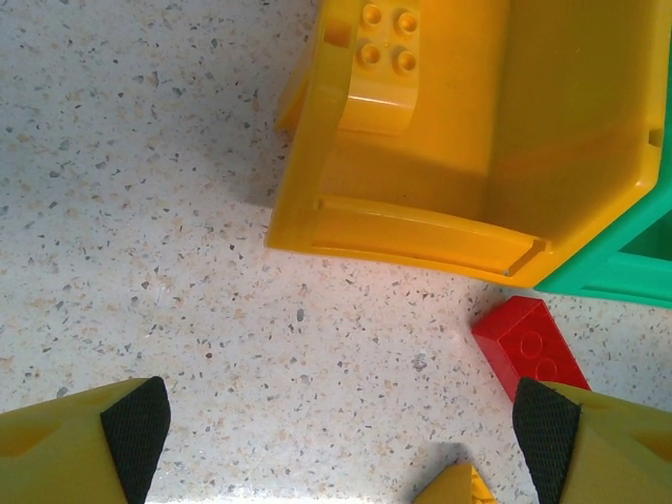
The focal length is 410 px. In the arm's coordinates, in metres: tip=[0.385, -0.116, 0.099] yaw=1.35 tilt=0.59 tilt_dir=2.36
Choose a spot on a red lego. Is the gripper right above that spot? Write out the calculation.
Red lego: at (521, 341)
Going straight down, the gripper lands at: (274, 335)
Gap right in the image ≈ 0.111 m
Gap up in the image ≈ -0.005 m
Image right, in the arm's axes = (cos(yaw), sin(yaw)) = (cos(1.35), sin(1.35)) = (0.219, 0.976)
Image up, in the arm's axes = (-sin(yaw), cos(yaw)) = (-0.976, 0.219)
Move = gap right × image right + gap up × image up = 0.111 × (0.219, 0.976) + (-0.005) × (-0.976, 0.219) = (0.029, 0.107) m
New position = tip + move = (0.385, -0.116) + (0.029, 0.107) = (0.414, -0.009) m
Distance to move = √(0.029² + 0.107²) = 0.111 m
Lined up (within 0.02 m)? 0.111 ≥ 0.02, so no
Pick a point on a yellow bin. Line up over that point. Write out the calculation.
Yellow bin: at (475, 135)
Going straight down, the gripper lands at: (274, 335)
Gap right in the image ≈ 0.100 m
Gap up in the image ≈ 0.095 m
Image right, in the arm's axes = (cos(yaw), sin(yaw)) = (cos(1.35), sin(1.35)) = (0.219, 0.976)
Image up, in the arm's axes = (-sin(yaw), cos(yaw)) = (-0.976, 0.219)
Move = gap right × image right + gap up × image up = 0.100 × (0.219, 0.976) + 0.095 × (-0.976, 0.219) = (-0.071, 0.118) m
New position = tip + move = (0.385, -0.116) + (-0.071, 0.118) = (0.314, 0.002) m
Distance to move = √((-0.071)² + 0.118²) = 0.138 m
Lined up before the move (within 0.02 m)? 0.138 ≥ 0.02, so no
